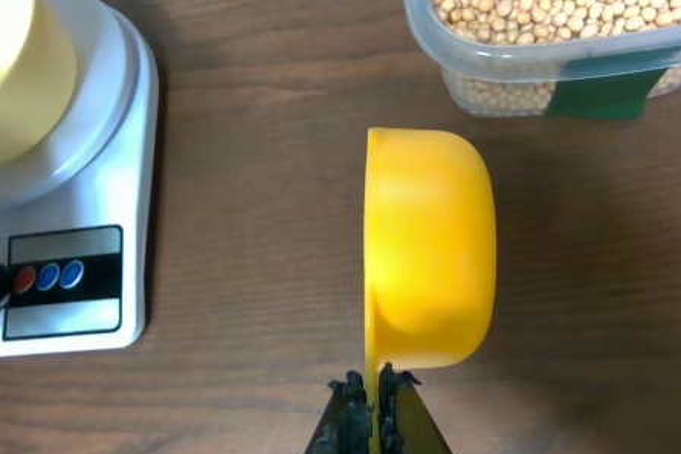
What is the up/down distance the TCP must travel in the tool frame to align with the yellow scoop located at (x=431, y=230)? Up 3.0 cm.
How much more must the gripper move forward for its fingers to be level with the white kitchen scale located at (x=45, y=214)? 17.6 cm.
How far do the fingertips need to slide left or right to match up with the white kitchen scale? Left 17.1 cm.
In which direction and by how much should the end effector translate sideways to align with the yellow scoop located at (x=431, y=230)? Right 1.5 cm.
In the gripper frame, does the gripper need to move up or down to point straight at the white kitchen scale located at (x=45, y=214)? Down.
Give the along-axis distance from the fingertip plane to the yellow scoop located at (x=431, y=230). 2.6 cm.
